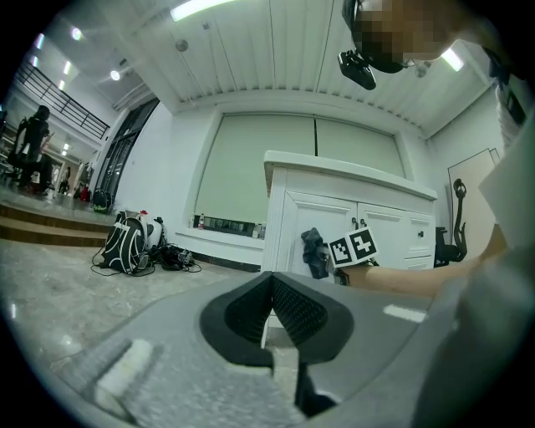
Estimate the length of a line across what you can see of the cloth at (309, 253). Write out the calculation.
Physical size ≈ 6.2 cm
Opposite edges: (302, 255), (322, 252)
Apparent size = √((322 - 302)² + (255 - 252)²) = 20 px
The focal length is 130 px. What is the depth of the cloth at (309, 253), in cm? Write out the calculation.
Depth = focal length · physical size / apparent size = 130 · 6.2 / 20 = 40.3 cm
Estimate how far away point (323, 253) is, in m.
0.356
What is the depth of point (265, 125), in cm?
187.1
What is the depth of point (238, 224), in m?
1.642
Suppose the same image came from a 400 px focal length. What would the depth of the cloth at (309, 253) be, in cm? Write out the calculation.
Depth = focal length · physical size / apparent size = 400 · 6.2 / 20 = 124.0 cm
